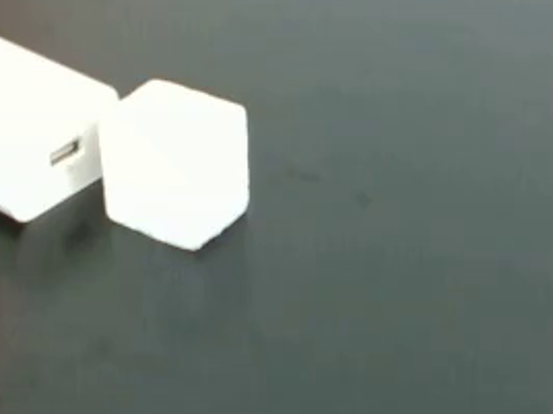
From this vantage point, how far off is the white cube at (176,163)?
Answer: I'd say 354 millimetres.
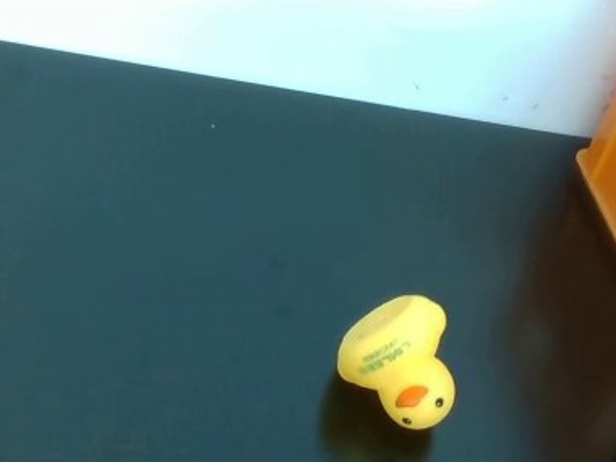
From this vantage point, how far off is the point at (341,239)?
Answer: I'd say 487 millimetres.
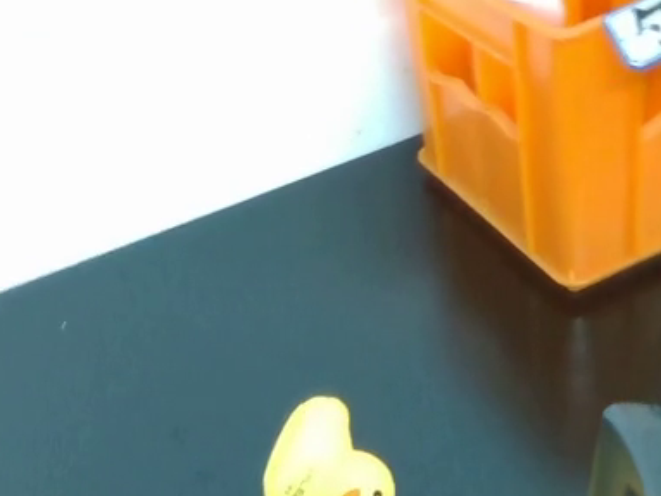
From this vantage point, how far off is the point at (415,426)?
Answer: I'd say 442 millimetres.
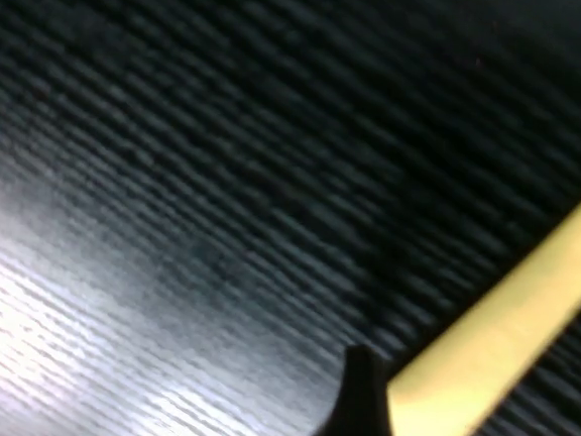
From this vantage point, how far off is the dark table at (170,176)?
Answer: I'd say 139 millimetres.
